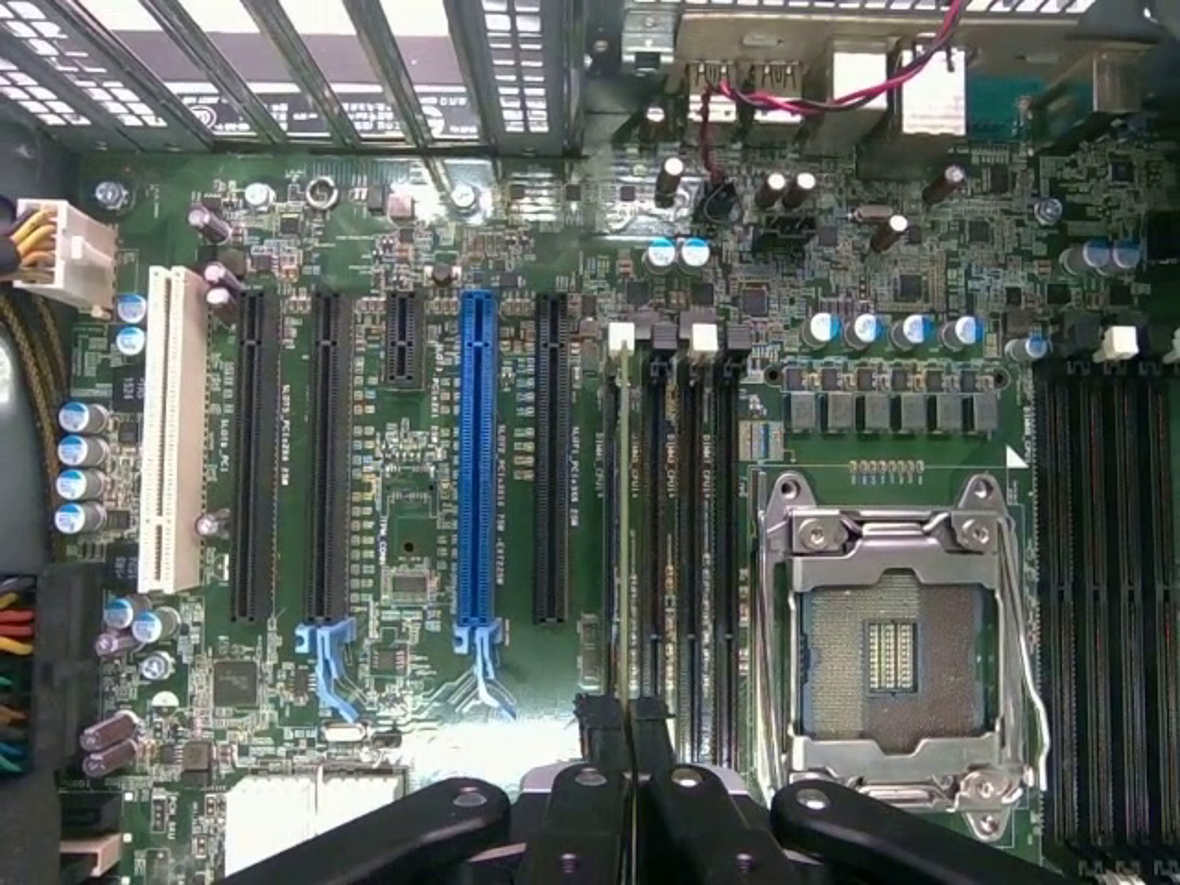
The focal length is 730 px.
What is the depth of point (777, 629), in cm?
20.3
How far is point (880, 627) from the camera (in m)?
0.20
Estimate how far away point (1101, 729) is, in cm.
20.4
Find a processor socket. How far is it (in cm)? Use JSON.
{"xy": [896, 648], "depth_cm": 20.3}
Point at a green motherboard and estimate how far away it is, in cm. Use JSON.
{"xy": [426, 718], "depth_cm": 20.1}
